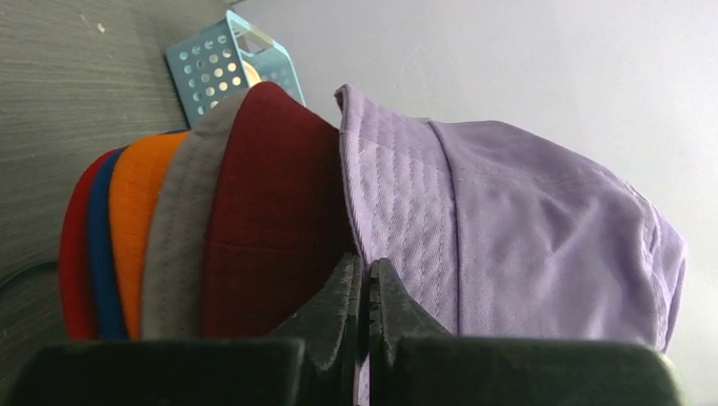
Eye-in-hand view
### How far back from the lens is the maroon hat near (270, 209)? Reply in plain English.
That's 16.7 cm.

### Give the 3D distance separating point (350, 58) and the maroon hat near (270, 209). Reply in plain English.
Around 66.0 cm, point to point.

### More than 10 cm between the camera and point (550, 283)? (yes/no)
yes

